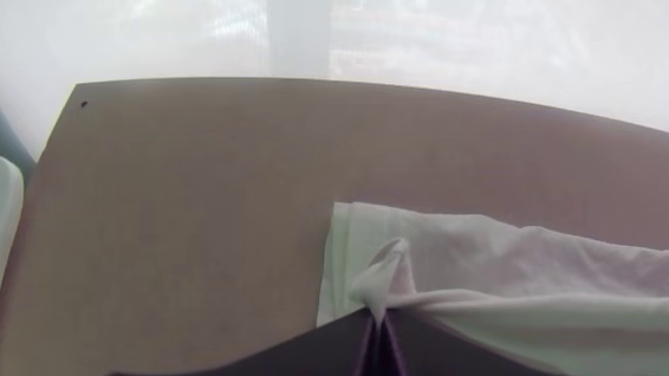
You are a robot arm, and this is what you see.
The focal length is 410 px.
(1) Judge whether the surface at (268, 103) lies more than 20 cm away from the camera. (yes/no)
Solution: Yes
